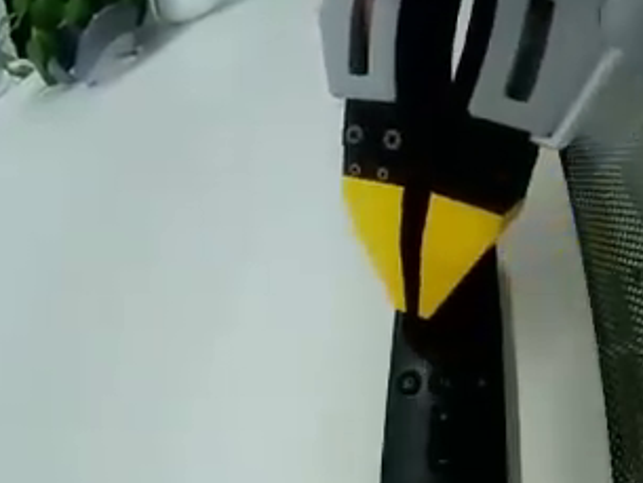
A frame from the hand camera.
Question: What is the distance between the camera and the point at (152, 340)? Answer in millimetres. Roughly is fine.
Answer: In camera coordinates, the point at (152, 340) has a depth of 193 mm.

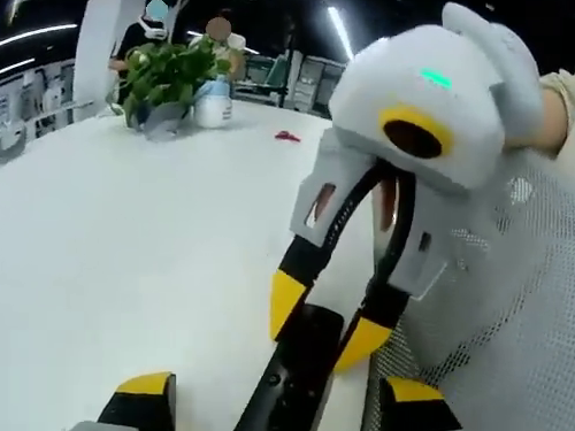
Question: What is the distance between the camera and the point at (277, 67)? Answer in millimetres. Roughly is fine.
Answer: In camera coordinates, the point at (277, 67) has a depth of 1627 mm.

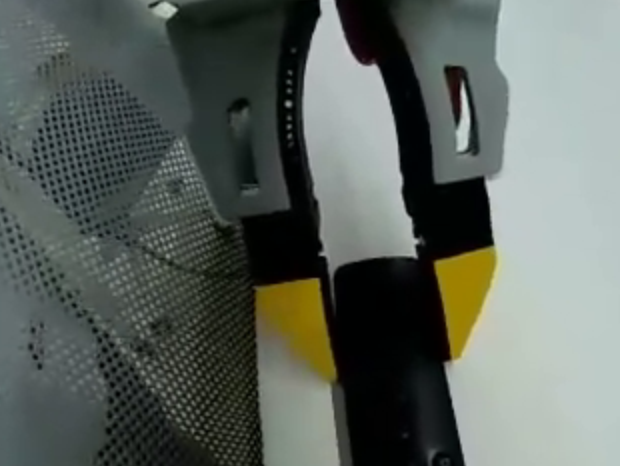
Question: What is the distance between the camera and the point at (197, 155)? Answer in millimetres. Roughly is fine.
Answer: In camera coordinates, the point at (197, 155) has a depth of 119 mm.

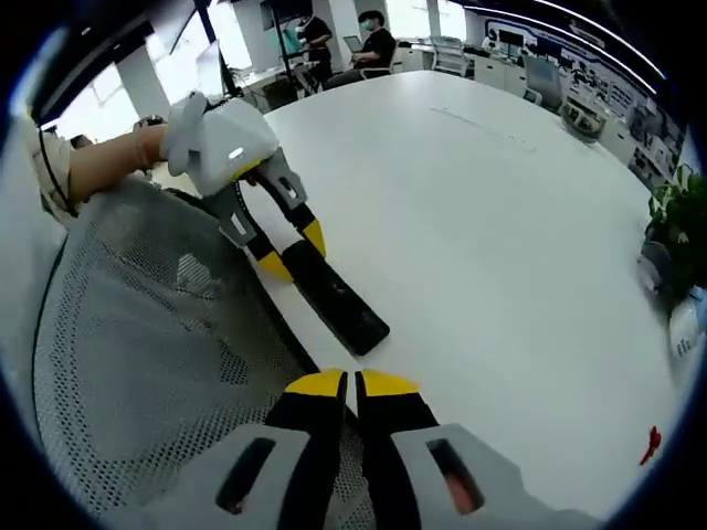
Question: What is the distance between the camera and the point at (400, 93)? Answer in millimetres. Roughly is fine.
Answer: In camera coordinates, the point at (400, 93) has a depth of 602 mm.

